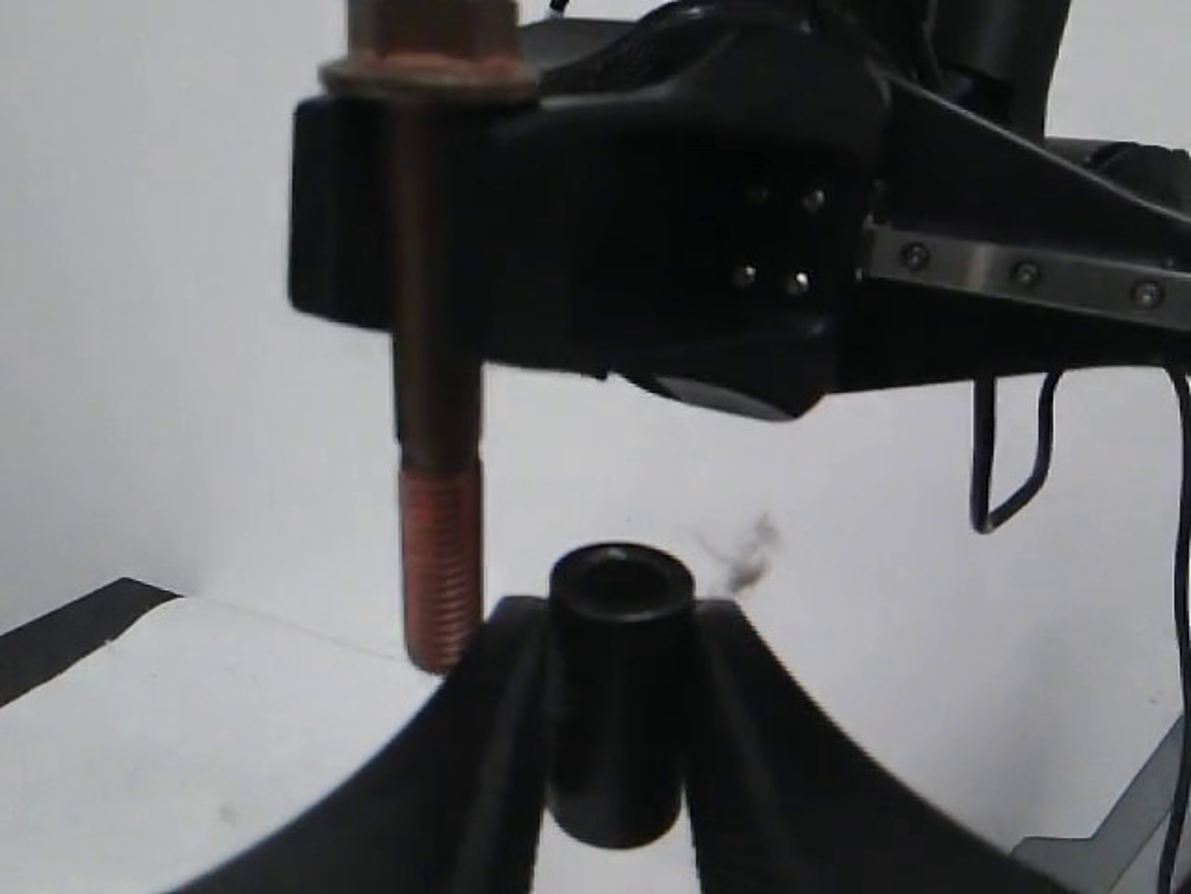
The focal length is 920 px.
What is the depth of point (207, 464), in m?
0.81
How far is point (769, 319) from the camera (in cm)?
13.1
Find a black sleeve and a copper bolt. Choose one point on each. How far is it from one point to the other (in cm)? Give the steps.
Black sleeve: pixel (620, 717), depth ≈ 10.1 cm
Copper bolt: pixel (438, 410), depth ≈ 9.2 cm
Difference in the image plane ≈ 3.8 cm
Depth difference = 10.1 − 9.2 = 0.9 cm
Total distance = √(difference in the image plane² + depth difference²) = √(3.8² + 0.9²) = 3.9 cm
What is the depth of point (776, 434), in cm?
66.7
